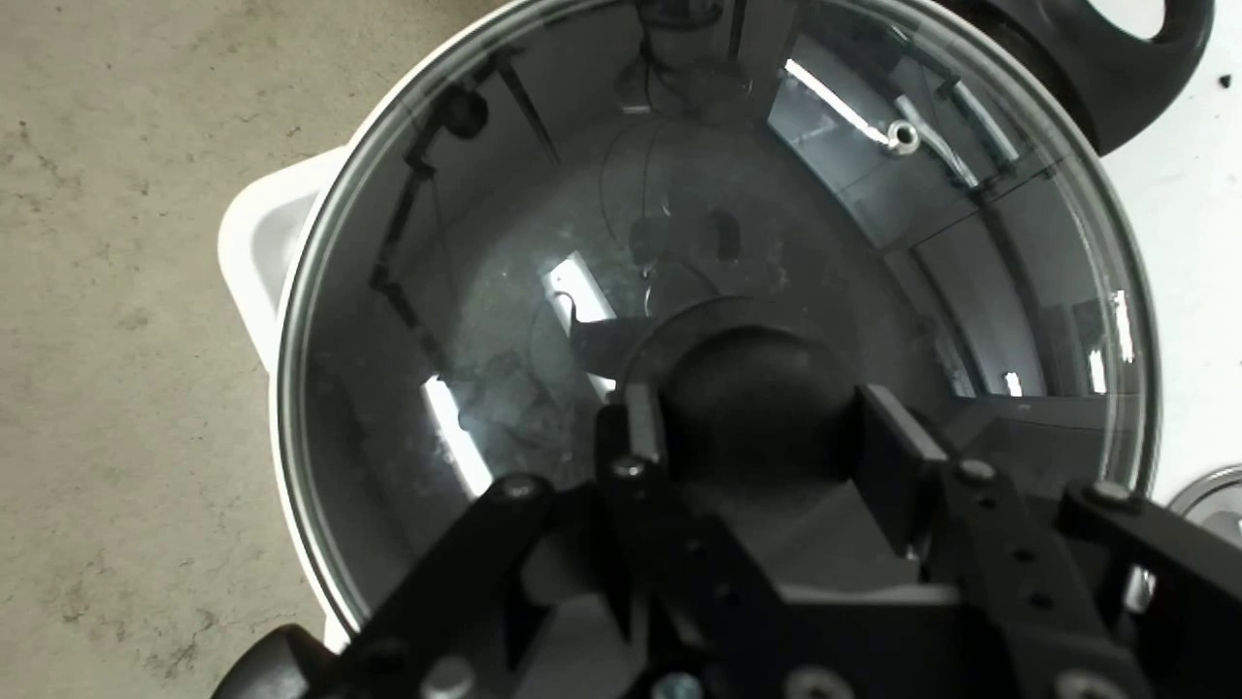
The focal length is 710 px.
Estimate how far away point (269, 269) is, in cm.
29.9
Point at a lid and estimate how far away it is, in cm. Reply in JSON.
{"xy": [653, 161], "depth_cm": 22.3}
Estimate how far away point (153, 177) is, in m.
1.024
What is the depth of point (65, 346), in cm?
103.9
